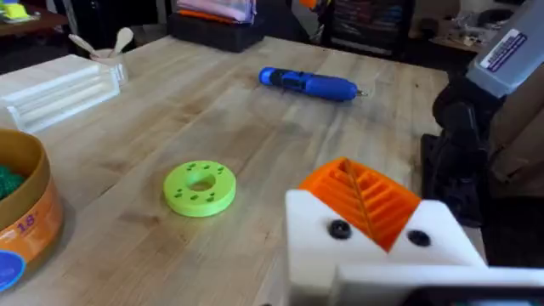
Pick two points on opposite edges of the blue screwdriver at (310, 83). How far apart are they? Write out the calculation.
Real size ≈ 4.8 cm
Edges: (308, 95), (312, 73)
Apparent size = √((312 - 308)² + (95 - 73)²) = 22 px
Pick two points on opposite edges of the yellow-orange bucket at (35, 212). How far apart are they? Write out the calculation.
Real size ≈ 13.1 cm
Edges: (31, 135), (31, 272)
Apparent size = 272 - 135 = 137 px
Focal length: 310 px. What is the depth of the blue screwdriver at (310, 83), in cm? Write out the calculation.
Depth = focal length · real size / apparent size = 310 · 4.8 / 22 = 67.6 cm
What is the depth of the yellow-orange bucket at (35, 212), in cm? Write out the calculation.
Depth = focal length · real size / apparent size = 310 · 13.1 / 137 = 29.6 cm
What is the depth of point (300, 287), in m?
0.093
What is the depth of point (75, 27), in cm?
234.2
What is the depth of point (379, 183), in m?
0.144
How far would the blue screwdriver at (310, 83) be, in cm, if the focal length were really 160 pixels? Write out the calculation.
Depth = focal length · real size / apparent size = 160 · 4.8 / 22 = 34.9 cm
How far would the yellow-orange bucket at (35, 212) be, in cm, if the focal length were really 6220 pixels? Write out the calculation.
Depth = focal length · real size / apparent size = 6220 · 13.1 / 137 = 594.8 cm
